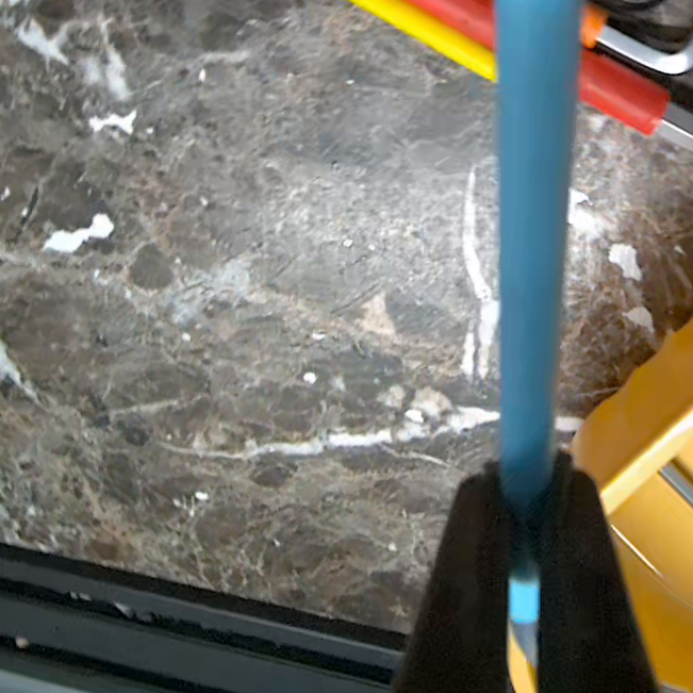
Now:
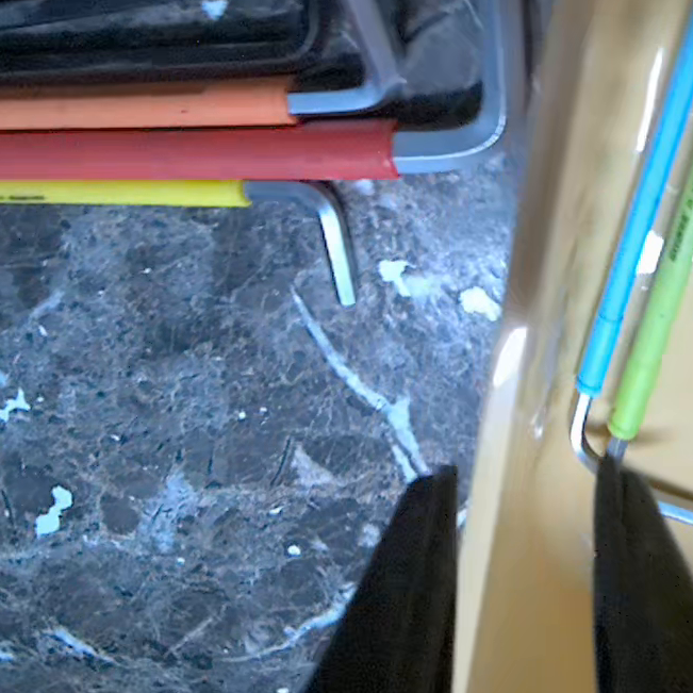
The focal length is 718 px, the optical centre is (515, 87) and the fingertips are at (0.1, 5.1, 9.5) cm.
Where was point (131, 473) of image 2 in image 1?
[195, 239]
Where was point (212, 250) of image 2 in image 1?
[424, 98]
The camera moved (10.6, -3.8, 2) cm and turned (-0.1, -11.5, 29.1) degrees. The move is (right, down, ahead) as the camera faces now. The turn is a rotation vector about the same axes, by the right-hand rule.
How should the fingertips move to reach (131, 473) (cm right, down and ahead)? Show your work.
Match in image 1: (195, 239)
Lens distortion: small
Without the rotation = (195, 239) rotated by (0.1, 11.5, -29.1) degrees = (455, 324)
Disparity in x = 455 - 131 = 324 px
Pixels from centre = 455 - 515 = -60 px
Depth = (focal length * move right - pixels from centre * move ahead) / disparity = (718 * 10.6 - (-60) * 2) / 324 = (7610.8 - (-120)) / 324 = 7730.8 / 324 = 23.9 cm
Right of the camera: about -12.8 cm
Down from the camera: about 12.0 cm
From the fingertips = (right, down, depth) - fingertips = (-12.8, 12.0, 23.9) - (0.1, 5.1, 9.5) = (-12.9, 6.9, 14.4) cm
Between the fingers? no
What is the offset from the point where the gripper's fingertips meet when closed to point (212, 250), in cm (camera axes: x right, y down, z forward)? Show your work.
Match in image 1: (424, 98)
Lens distortion: small
Without the rotation = (424, 98) rotated by (0.1, 11.5, -29.1) degrees = (579, 104)
Disparity in x = 579 - 212 = 367 px
Pixels from centre = 579 - 515 = 64 px
Depth = (focal length * move right - pixels from centre * move ahead) / disparity = (718 * 10.6 - 64 * 2) / 367 = (7610.8 - 128) / 367 = 7482.8 / 367 = 20.4 cm
Right of the camera: about -8.6 cm
Down from the camera: about 4.3 cm
From the fingertips = (right, down, depth) - fingertips = (-8.6, 4.3, 20.4) - (0.1, 5.1, 9.5) = (-8.7, -0.8, 10.9) cm
Between the fingers? no
